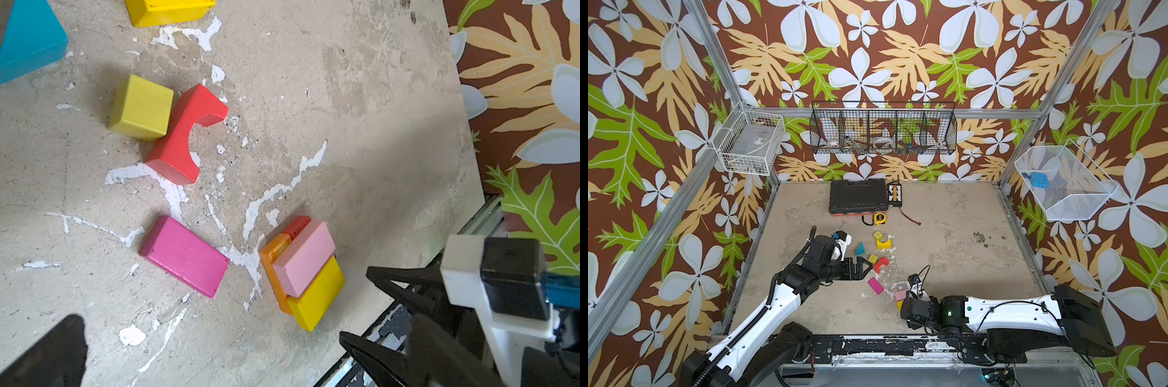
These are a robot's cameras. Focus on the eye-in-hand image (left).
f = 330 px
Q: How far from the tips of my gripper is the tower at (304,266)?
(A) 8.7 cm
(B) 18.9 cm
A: B
